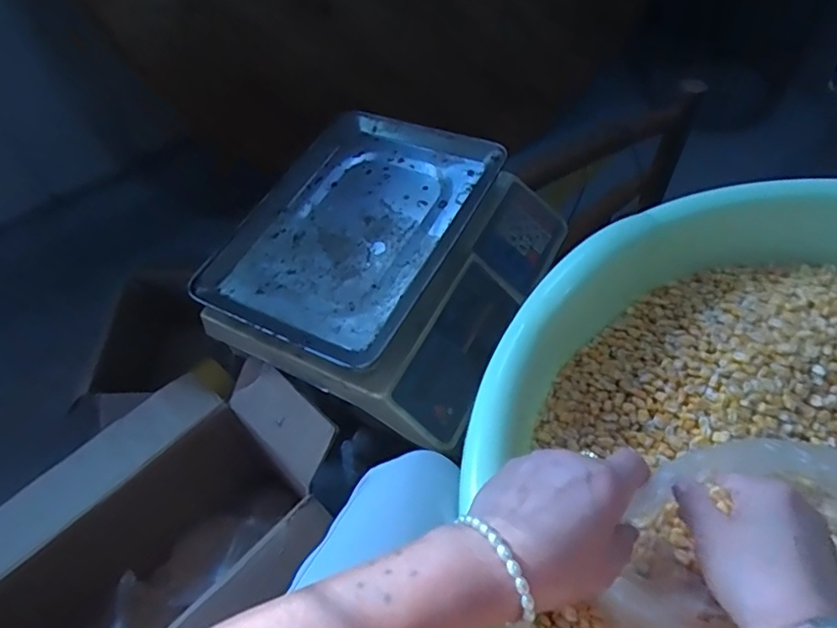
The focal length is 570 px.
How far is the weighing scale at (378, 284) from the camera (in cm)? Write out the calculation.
Opposite edges: (194, 274), (468, 419)
Real size ≈ 35.5 cm
Size in pixels = √((468 - 194)² + (419 - 274)²) = 310 px
Distance = focal length × real size / size in pixels = 570 × 35.5 / 310 = 65.3 cm
